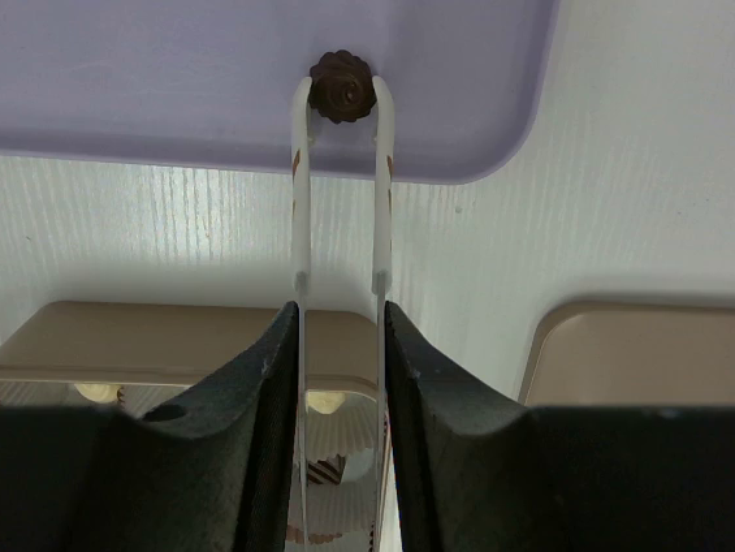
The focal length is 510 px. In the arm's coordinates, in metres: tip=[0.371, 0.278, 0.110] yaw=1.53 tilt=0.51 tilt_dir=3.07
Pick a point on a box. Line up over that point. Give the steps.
Box: at (129, 332)
Spot straight below the gripper: (338, 211)
Gap right in the picture ≈ -0.097 m
Gap up in the picture ≈ -0.050 m
Picture right, in the arm's axes = (cos(yaw), sin(yaw)) = (cos(1.53), sin(1.53)) = (0.041, 0.999)
Picture up, in the arm's axes = (-sin(yaw), cos(yaw)) = (-0.999, 0.041)
Move = gap right × picture right + gap up × picture up = -0.097 × (0.041, 0.999) + (-0.050) × (-0.999, 0.041) = (0.046, -0.099) m
Goal = tip + move = (0.371, 0.278) + (0.046, -0.099) = (0.417, 0.179) m
Distance to move = √(0.046² + (-0.099)²) = 0.109 m
Lined up before the move (within 0.02 m)? 0.109 ≥ 0.02, so no
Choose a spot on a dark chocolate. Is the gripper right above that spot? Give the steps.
Dark chocolate: at (342, 81)
Spot straight below the gripper: (338, 211)
Gap right in the picture ≈ 0.003 m
Gap up in the picture ≈ 0.059 m
Picture right, in the arm's axes = (cos(yaw), sin(yaw)) = (cos(1.53), sin(1.53)) = (0.041, 0.999)
Picture up, in the arm's axes = (-sin(yaw), cos(yaw)) = (-0.999, 0.041)
Move = gap right × picture right + gap up × picture up = 0.003 × (0.041, 0.999) + 0.059 × (-0.999, 0.041) = (-0.059, 0.005) m
Goal = tip + move = (0.371, 0.278) + (-0.059, 0.005) = (0.312, 0.283) m
Distance to move = √((-0.059)² + 0.005²) = 0.059 m
Lined up (within 0.02 m)? 0.059 ≥ 0.02, so no
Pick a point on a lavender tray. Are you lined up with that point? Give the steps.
Lavender tray: at (129, 31)
Spot straight below the gripper: (338, 211)
Gap right in the picture ≈ -0.085 m
Gap up in the picture ≈ 0.079 m
Picture right, in the arm's axes = (cos(yaw), sin(yaw)) = (cos(1.53), sin(1.53)) = (0.041, 0.999)
Picture up, in the arm's axes = (-sin(yaw), cos(yaw)) = (-0.999, 0.041)
Move = gap right × picture right + gap up × picture up = -0.085 × (0.041, 0.999) + 0.079 × (-0.999, 0.041) = (-0.082, -0.082) m
Goal = tip + move = (0.371, 0.278) + (-0.082, -0.082) = (0.289, 0.196) m
Distance to move = √((-0.082)² + (-0.082)²) = 0.116 m
Lined up (within 0.02 m)? 0.116 ≥ 0.02, so no
